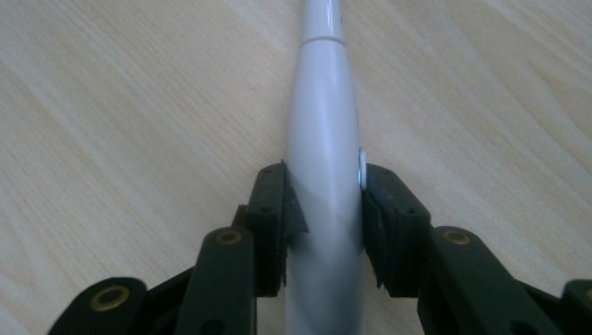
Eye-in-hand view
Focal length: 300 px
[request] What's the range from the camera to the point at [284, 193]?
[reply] 0.087 meters
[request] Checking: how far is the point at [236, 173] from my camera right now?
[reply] 0.119 meters
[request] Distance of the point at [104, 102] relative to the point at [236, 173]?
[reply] 0.063 meters
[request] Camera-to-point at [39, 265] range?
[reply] 0.120 meters
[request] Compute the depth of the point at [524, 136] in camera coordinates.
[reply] 0.115 meters
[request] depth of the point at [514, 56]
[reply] 0.118 meters
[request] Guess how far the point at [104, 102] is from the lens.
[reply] 0.124 meters
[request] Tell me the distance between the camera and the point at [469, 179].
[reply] 0.115 meters
